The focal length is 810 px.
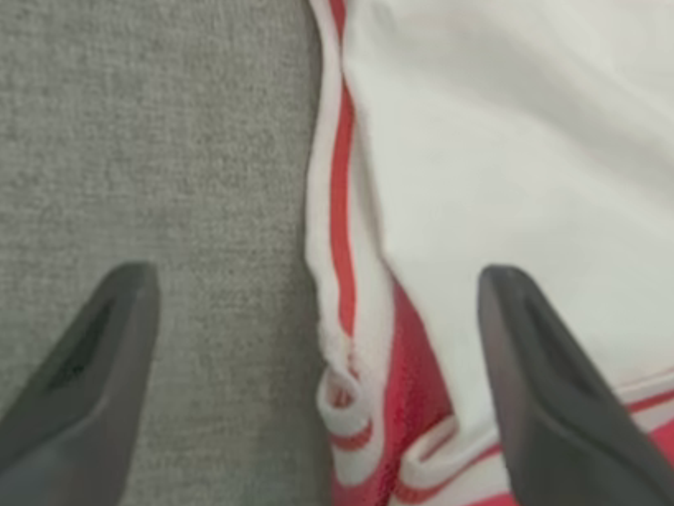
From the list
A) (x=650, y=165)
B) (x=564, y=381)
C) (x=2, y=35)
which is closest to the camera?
(x=564, y=381)

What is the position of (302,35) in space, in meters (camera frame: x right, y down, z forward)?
(-0.007, -0.043, 0.158)

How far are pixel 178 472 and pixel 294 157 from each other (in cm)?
6.0

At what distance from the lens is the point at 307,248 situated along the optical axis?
14.6 centimetres

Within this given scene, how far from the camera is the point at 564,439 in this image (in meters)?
0.080

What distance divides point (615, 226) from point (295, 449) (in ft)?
0.286

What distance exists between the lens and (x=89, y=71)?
0.133 meters

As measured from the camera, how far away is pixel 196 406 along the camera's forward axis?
13.0 cm

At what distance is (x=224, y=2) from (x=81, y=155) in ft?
0.143

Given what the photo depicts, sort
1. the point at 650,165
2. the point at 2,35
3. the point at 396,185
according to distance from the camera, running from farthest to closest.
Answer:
the point at 650,165
the point at 396,185
the point at 2,35

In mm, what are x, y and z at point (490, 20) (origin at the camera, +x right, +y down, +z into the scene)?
(31, -47, 161)

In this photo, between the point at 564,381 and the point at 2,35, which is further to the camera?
the point at 2,35

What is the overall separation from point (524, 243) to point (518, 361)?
0.078 metres

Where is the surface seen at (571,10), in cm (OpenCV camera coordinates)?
(5.3, -5.5, 18.4)

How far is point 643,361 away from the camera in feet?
0.558

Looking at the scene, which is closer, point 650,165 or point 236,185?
point 236,185

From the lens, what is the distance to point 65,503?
0.075 meters

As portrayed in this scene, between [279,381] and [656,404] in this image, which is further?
[656,404]

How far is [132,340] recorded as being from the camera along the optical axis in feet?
0.297

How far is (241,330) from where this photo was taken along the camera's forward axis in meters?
0.136

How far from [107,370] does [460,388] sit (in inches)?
3.02

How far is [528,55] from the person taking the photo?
0.167m

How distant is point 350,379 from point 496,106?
6.9cm
